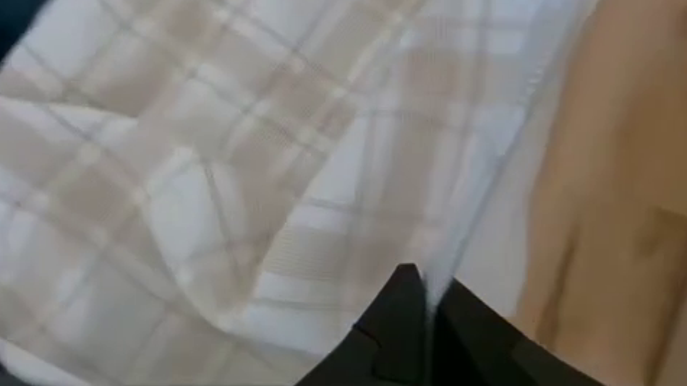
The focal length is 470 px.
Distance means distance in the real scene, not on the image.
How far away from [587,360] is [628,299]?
0.036 meters

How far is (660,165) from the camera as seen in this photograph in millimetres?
227

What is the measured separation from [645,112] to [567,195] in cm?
6.3

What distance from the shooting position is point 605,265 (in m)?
0.219

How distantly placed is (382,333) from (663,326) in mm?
214

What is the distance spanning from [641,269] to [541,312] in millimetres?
57

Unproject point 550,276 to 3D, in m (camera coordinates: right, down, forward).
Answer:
(0.100, 0.040, 0.216)

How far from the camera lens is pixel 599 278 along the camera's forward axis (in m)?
0.218

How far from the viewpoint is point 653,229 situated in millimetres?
222

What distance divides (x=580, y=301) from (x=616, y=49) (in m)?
0.132

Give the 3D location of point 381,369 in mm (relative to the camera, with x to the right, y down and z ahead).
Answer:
(5, 23, 61)

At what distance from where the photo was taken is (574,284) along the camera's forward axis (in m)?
0.216

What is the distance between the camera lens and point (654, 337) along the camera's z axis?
214mm

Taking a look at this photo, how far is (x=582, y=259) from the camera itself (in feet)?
0.716

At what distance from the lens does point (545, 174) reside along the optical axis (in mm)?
227

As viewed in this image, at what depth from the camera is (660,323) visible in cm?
21.6

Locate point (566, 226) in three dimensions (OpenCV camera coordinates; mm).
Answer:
(109, 16, 220)
